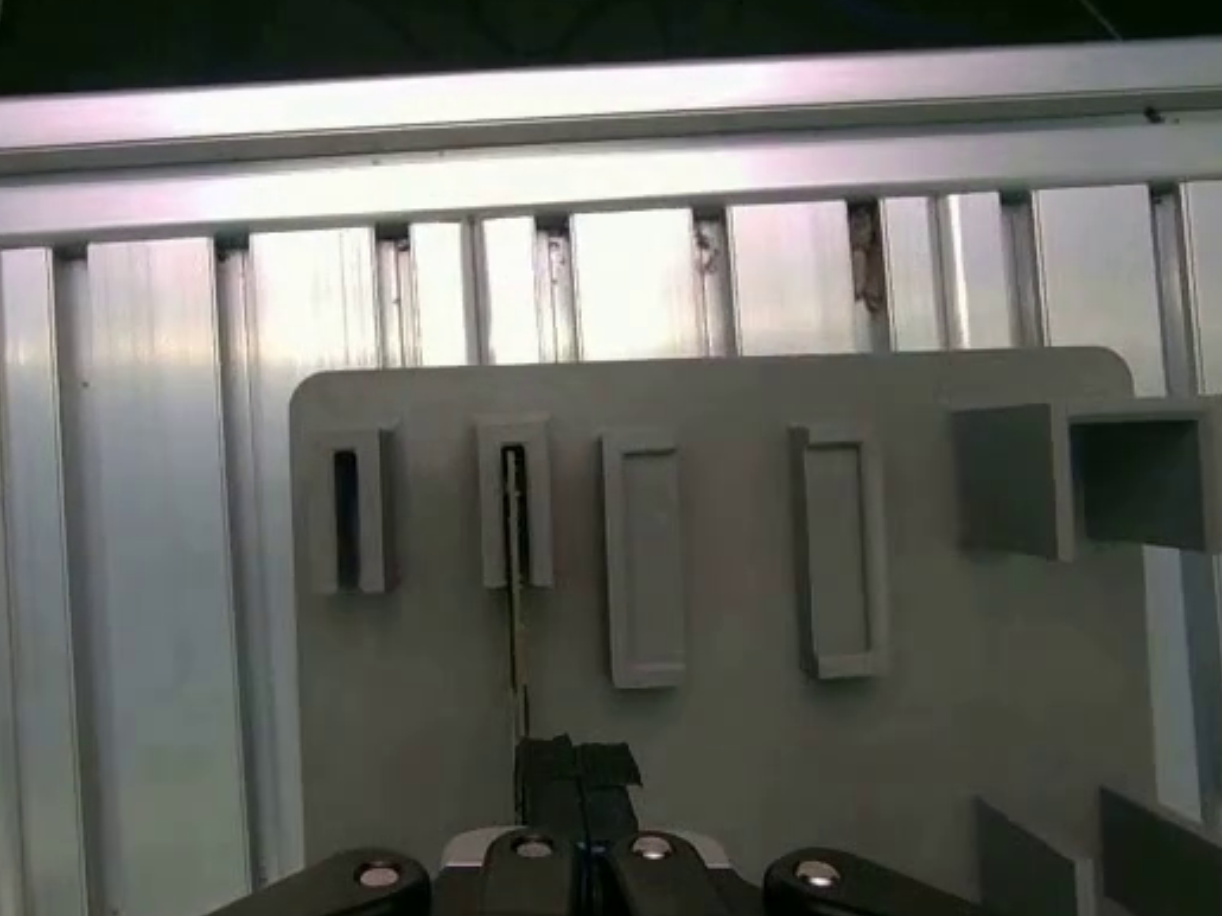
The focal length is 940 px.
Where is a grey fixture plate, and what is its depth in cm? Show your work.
Location: (753, 786)
Endpoints: (301, 643), (1142, 617)
Size in pixels = sqrt((1142 - 301)^2 + (643 - 617)^2) = 841 px
Physical size: about 20.6 cm
Distance = focal length * physical size / size in pixels = 940 * 20.6 / 841 = 23.0 cm
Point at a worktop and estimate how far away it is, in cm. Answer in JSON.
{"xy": [43, 620], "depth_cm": 22.7}
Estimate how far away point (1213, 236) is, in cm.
24.1
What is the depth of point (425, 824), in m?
0.221
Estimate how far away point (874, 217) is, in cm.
24.1
